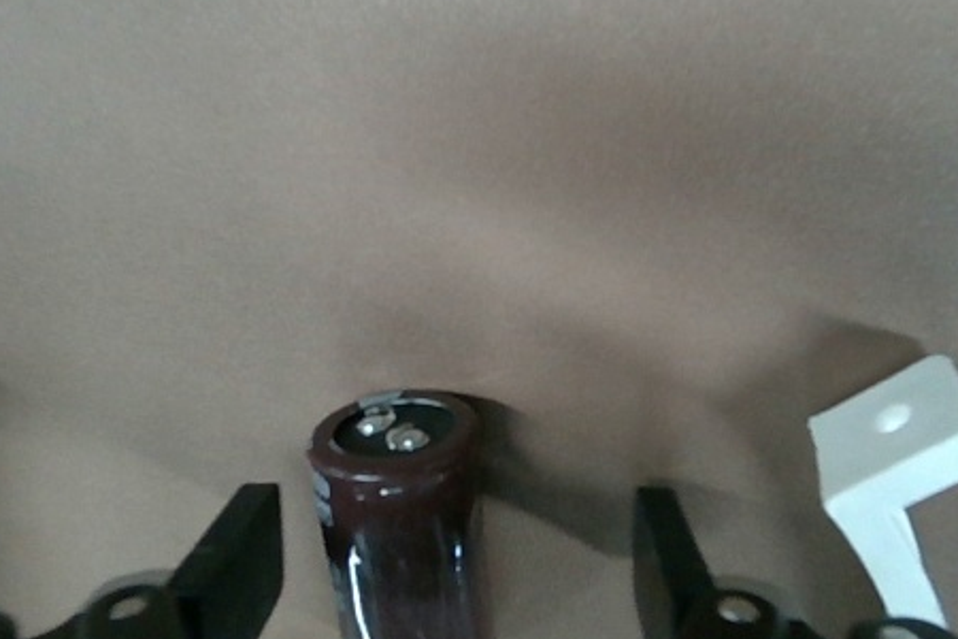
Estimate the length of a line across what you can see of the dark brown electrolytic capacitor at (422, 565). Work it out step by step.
True span ≈ 2.6 cm
Opposite edges: (330, 573), (483, 560)
Span in pixels = √((483 - 330)² + (573 - 560)²) = 154 px
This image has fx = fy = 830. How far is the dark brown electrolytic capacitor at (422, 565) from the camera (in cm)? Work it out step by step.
Distance = focal length · true span / span in pixels = 830 · 2.6 / 154 = 14.0 cm
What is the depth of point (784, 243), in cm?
13.7
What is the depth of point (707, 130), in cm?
13.4
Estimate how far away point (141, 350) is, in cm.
16.7
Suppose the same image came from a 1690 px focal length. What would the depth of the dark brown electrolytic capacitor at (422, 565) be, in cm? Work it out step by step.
Distance = focal length · true span / span in pixels = 1690 · 2.6 / 154 = 28.5 cm
